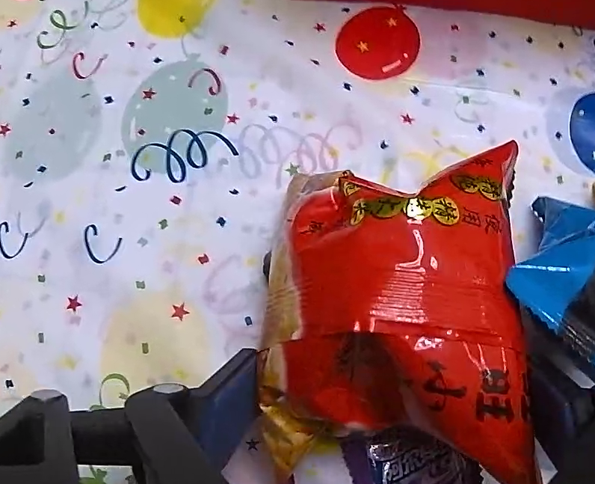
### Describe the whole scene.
A dark gripper reaches in from the bottom of the view, with its fingers on either side of a shiny red packet with dark and yellow markings. A purple wrapper is partly visible beneath it, and a blue and black wrapper lies to the right. They rest on a white covering printed with balloons, streamers, stars and confetti.

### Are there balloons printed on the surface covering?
Yes, the covering is printed with balloons in several colours.

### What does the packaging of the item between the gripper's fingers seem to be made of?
Shiny plastic film

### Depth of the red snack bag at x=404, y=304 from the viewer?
11.9 cm.

